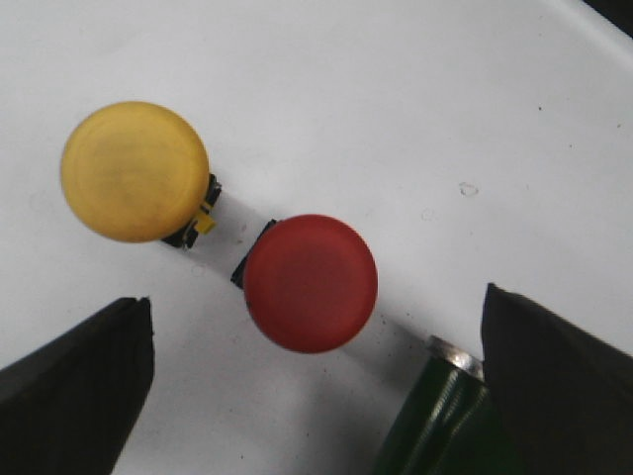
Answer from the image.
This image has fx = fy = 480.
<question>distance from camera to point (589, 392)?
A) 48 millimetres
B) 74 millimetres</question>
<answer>B</answer>
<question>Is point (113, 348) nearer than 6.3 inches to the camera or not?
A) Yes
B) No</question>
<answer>A</answer>
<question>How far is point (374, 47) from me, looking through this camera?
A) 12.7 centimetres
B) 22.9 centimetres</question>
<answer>B</answer>
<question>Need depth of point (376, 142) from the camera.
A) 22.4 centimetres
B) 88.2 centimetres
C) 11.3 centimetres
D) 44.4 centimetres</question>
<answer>A</answer>
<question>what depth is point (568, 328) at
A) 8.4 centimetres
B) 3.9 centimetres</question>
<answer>A</answer>
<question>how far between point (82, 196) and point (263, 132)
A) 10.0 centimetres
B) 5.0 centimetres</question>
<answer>A</answer>
